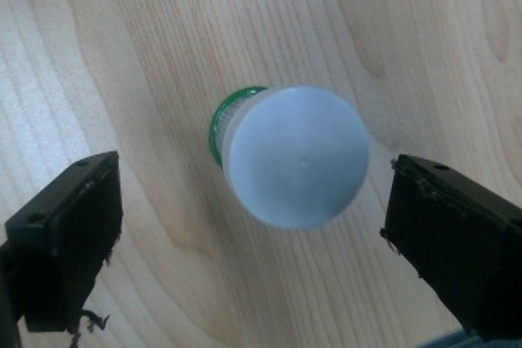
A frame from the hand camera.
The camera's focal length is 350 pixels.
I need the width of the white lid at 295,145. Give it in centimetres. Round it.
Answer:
4 centimetres
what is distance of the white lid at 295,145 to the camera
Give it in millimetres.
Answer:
92 millimetres
